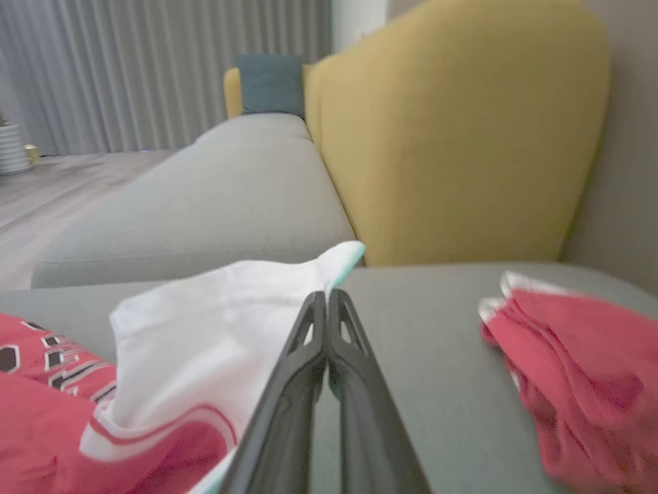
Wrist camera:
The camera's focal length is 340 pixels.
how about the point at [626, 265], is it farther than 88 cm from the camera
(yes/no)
no

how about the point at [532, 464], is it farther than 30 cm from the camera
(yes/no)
no

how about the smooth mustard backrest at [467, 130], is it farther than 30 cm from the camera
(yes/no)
yes

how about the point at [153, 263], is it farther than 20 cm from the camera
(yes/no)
yes

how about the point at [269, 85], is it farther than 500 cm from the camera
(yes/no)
no

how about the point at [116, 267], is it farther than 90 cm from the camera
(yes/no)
no

